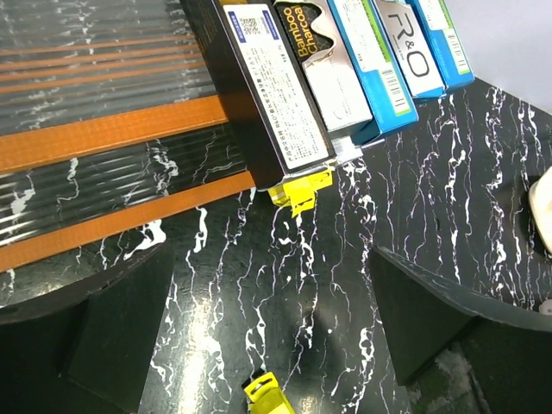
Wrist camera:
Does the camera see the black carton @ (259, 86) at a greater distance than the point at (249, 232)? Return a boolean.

false

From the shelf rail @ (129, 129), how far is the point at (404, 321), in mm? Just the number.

350

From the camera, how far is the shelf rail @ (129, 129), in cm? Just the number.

36.6

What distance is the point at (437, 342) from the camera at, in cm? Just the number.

8.9

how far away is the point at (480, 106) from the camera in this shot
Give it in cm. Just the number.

67.0

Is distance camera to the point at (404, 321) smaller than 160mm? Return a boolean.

true

